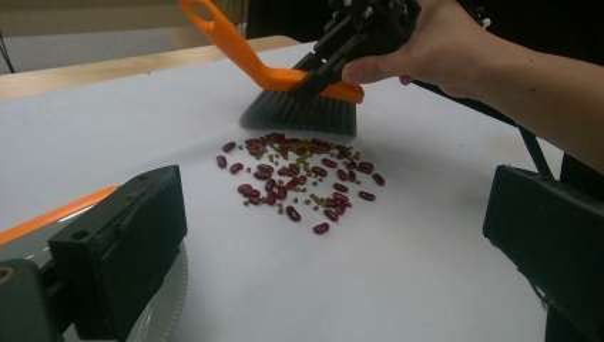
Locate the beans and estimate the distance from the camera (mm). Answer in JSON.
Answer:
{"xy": [299, 174], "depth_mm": 311}

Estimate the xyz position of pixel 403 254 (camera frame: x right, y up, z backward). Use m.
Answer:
(0.085, -0.070, -0.259)

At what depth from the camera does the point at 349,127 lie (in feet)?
1.245

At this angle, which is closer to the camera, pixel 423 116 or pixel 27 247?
pixel 27 247

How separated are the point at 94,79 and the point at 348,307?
1.404 ft

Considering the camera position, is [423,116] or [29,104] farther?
[423,116]

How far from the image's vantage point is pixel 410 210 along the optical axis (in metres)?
0.304

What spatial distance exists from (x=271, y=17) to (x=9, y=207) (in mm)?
1390

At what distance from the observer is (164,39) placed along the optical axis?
1.616 m

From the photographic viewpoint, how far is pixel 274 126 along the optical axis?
36.4 centimetres

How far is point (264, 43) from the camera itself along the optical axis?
661mm

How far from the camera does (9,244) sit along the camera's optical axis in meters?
0.192

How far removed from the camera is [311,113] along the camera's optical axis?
37.7cm

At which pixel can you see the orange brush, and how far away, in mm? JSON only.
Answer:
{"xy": [285, 79], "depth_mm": 311}

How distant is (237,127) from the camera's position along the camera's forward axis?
0.356 m

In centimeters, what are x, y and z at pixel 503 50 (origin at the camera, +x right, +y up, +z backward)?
(16.7, 10.0, -25.4)

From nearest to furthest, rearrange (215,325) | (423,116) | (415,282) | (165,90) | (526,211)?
(526,211) → (215,325) → (415,282) → (165,90) → (423,116)

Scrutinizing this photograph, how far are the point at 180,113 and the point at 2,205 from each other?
0.180 meters

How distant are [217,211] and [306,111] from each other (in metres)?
0.178
